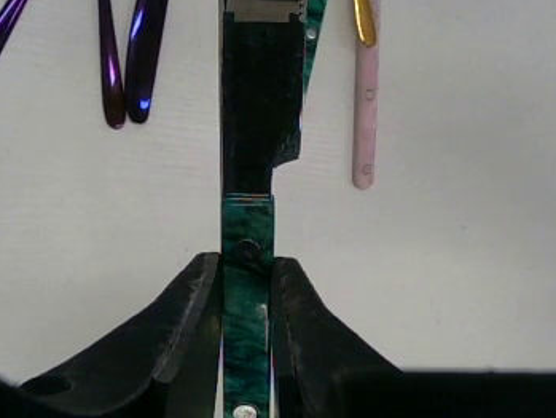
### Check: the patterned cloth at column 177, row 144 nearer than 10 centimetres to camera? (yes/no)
not in frame

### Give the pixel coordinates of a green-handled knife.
column 250, row 224

